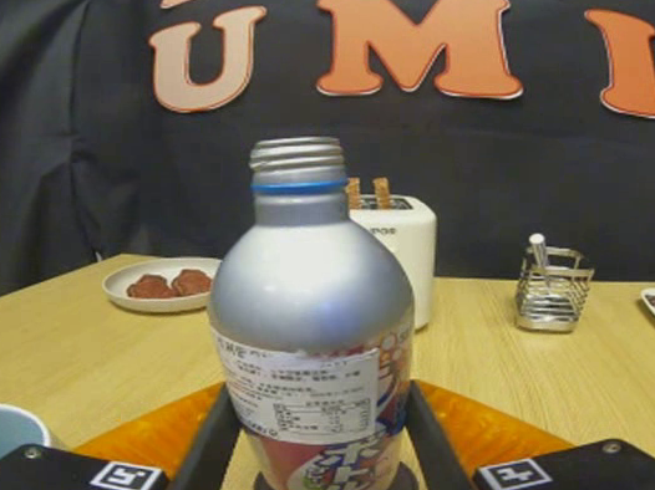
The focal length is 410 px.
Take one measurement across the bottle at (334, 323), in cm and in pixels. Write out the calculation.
True size ~ 5.8 cm
Opposite edges: (211, 323), (412, 323)
Apparent size = 412 - 211 = 201 px
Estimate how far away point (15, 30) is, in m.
0.632
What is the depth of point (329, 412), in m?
0.110
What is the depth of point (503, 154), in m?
0.682
